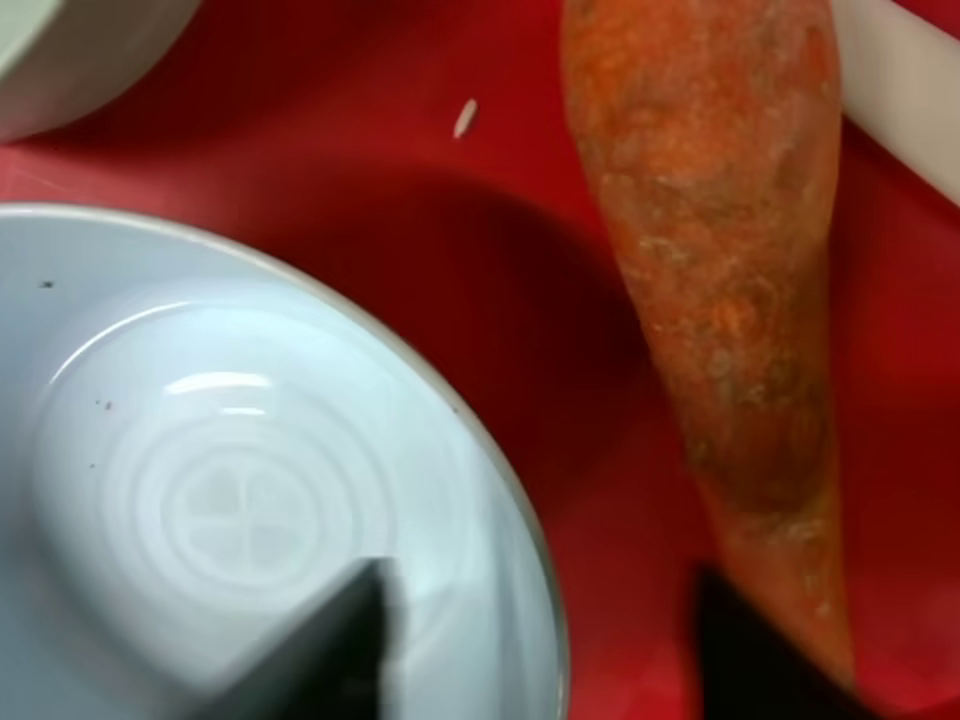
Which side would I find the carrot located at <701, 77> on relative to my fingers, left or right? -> Pretty sure it's right.
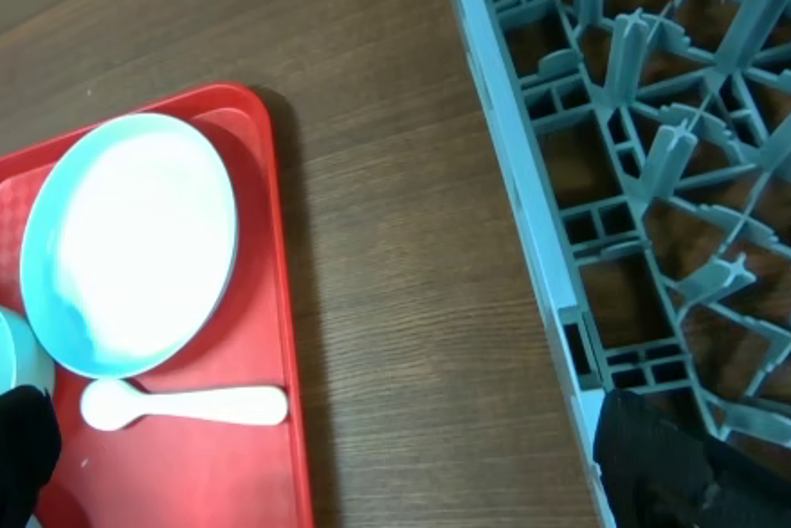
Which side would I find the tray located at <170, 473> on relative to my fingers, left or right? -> Pretty sure it's left.
